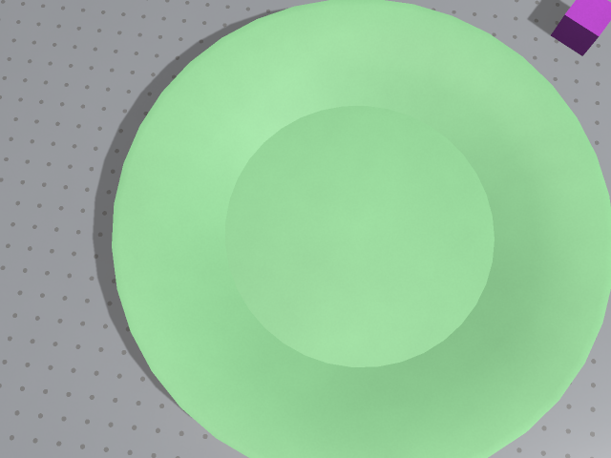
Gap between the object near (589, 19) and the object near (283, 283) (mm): 29 millimetres
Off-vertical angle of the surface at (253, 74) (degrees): 68 deg
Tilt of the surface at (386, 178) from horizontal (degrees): 0 deg
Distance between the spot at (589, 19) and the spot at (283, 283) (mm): 171 millimetres
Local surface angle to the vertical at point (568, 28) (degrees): 0 deg
